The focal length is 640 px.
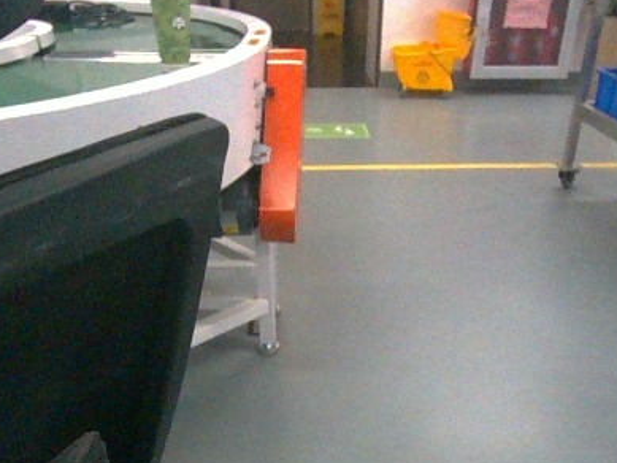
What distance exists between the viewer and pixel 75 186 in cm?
21.7

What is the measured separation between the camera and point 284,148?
144.1cm

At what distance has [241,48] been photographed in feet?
4.595

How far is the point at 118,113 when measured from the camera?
3.401 feet

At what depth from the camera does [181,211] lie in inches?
11.13

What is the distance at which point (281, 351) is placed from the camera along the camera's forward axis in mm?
1822

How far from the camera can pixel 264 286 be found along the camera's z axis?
5.603 feet

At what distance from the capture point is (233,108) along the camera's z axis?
4.237 feet

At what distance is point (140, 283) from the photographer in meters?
0.308
